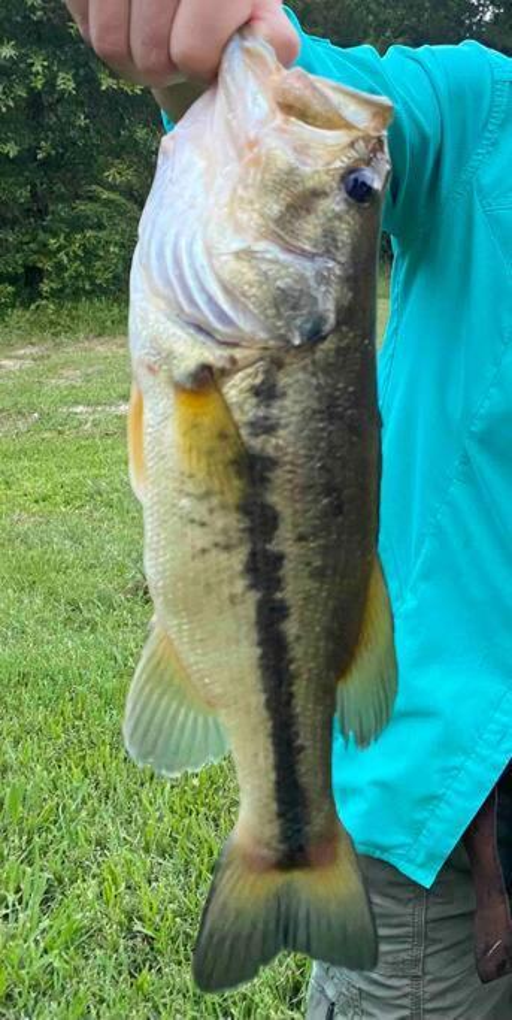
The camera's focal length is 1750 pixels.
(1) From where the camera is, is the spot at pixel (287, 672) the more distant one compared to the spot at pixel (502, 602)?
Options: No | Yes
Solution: No
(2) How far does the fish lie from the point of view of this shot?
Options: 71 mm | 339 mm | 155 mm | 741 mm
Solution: 741 mm
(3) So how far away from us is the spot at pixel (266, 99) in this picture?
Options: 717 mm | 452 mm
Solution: 717 mm
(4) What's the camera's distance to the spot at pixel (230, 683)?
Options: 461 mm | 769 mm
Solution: 769 mm
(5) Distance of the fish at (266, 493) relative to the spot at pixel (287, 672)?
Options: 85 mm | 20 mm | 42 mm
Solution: 85 mm
